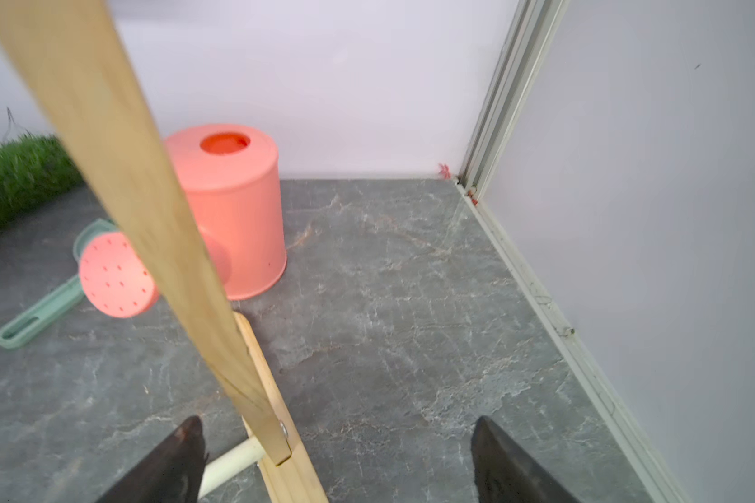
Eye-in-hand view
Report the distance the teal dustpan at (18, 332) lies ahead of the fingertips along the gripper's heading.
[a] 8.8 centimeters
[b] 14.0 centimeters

b

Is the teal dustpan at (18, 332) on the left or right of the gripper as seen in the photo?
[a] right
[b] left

b

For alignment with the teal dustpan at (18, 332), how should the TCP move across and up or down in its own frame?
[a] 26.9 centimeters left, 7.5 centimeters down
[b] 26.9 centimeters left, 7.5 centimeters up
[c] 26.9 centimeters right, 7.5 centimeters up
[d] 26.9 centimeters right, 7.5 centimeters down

a

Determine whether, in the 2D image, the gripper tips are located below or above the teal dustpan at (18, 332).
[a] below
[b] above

a

